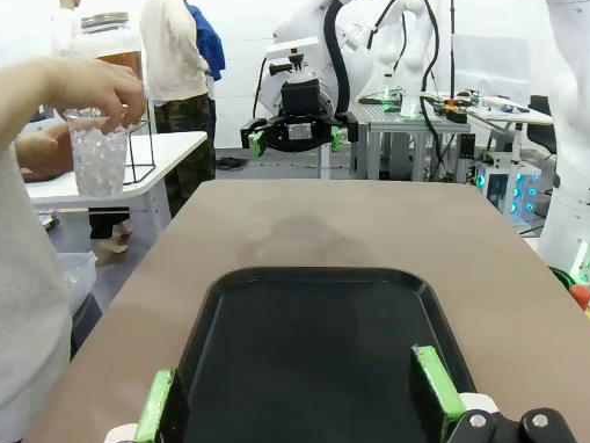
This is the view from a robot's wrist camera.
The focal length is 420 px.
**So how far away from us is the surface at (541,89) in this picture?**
349.6 cm.

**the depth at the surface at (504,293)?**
48.9 cm.

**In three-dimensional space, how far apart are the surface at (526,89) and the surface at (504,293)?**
195.1 cm.

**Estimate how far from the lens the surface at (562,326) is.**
41.9 cm.

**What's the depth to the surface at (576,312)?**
44.3 cm.

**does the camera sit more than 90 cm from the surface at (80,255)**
Yes.

